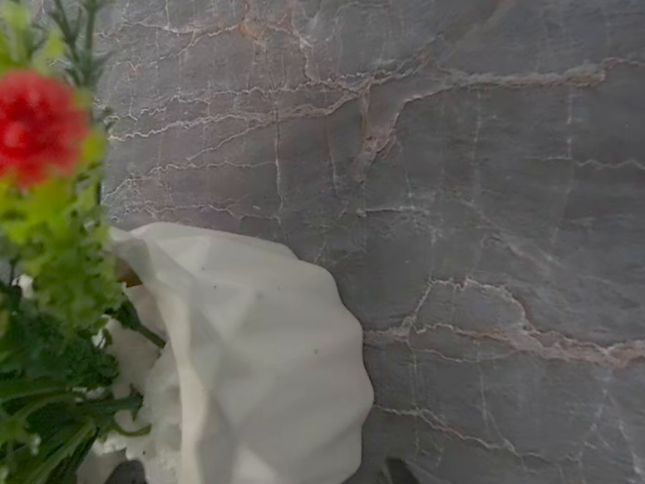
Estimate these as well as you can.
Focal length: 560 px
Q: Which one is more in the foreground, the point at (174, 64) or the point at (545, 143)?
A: the point at (545, 143)
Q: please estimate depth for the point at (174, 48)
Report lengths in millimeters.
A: 252 mm
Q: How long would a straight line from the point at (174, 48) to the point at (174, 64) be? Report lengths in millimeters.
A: 8 mm
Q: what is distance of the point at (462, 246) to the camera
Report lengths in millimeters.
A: 185 mm
